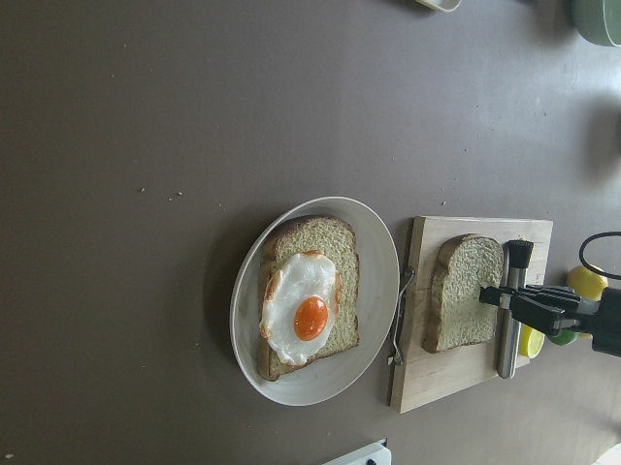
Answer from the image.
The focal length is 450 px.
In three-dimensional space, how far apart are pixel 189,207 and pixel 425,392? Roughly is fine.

Looks like 39 centimetres.

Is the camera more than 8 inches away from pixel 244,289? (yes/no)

Yes

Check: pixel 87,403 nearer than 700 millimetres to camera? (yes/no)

Yes

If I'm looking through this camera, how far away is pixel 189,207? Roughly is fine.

Around 35 centimetres.

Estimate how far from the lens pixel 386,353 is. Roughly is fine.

Looks like 53 centimetres.

